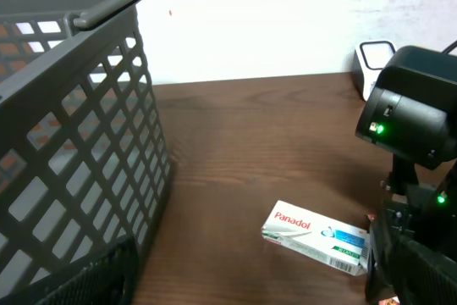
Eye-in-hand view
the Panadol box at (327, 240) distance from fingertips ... 25.7 cm
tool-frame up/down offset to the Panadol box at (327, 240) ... down 16.7 cm
